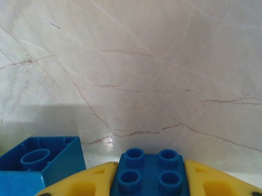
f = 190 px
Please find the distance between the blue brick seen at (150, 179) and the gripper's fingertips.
about 16 mm
